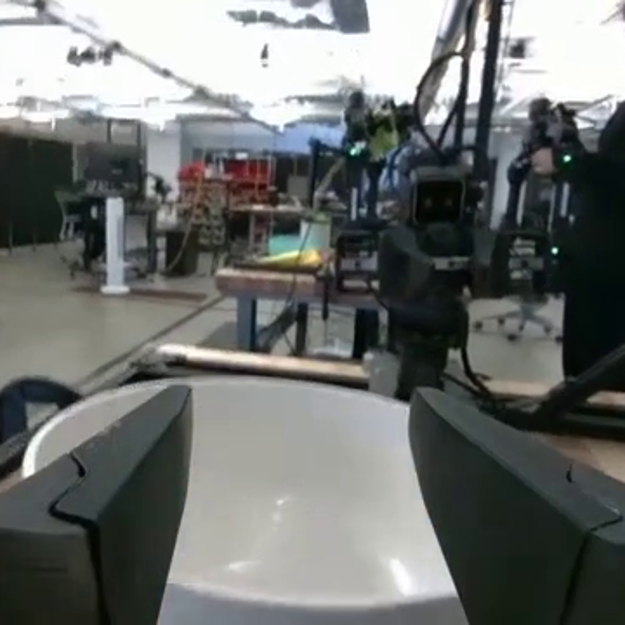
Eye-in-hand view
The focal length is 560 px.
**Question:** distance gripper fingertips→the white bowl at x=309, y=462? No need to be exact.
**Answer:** My estimate: 14 centimeters.

